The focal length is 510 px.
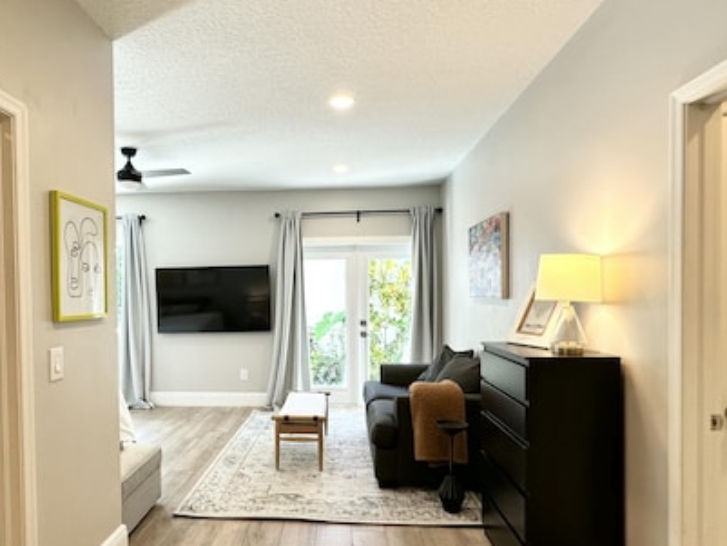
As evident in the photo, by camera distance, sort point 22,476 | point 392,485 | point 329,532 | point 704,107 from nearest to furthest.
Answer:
point 22,476
point 704,107
point 329,532
point 392,485

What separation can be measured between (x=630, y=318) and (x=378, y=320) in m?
4.33

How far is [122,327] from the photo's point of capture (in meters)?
6.24

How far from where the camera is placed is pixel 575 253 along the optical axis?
283cm

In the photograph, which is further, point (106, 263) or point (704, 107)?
point (106, 263)

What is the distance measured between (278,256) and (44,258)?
443cm

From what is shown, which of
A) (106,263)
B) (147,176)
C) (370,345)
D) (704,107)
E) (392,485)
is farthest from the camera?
(370,345)

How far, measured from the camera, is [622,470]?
7.62ft

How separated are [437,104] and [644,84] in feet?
5.73

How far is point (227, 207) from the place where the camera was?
6425 millimetres

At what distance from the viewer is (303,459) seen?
4.14 meters

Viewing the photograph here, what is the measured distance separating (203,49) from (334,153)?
2.24 m

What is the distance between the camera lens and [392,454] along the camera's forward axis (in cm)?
358

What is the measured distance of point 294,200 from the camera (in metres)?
6.46

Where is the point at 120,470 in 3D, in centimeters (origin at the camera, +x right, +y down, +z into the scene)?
(-132, 107, 257)

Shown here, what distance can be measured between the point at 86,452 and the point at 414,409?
2006mm

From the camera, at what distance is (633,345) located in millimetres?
2283

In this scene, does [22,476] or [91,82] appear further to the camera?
[91,82]

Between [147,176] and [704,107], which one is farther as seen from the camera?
[147,176]

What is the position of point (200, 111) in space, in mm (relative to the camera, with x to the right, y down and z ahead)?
(-1190, -1150, 3655)

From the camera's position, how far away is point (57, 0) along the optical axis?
6.64 feet

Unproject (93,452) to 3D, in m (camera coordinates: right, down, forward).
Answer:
(-1.25, 0.83, 2.19)

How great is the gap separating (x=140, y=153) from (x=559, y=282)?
12.5ft
